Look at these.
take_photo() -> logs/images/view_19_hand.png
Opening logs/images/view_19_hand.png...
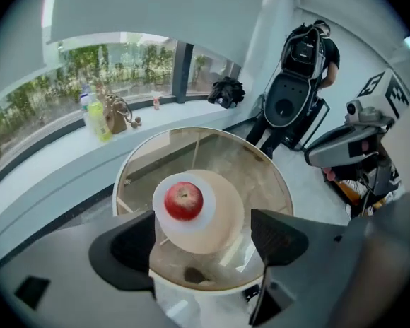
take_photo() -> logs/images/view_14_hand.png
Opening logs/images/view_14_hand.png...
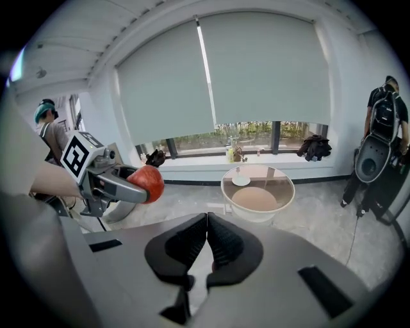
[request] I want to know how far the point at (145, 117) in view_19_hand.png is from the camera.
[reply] approximately 24.6 inches
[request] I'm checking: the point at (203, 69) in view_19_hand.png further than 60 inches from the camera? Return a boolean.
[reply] false
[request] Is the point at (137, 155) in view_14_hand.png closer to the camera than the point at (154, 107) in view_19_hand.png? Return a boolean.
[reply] false
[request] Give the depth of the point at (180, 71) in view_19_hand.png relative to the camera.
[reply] approximately 27.0 inches
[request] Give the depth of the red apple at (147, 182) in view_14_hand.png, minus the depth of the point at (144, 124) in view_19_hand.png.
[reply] -16.3 inches
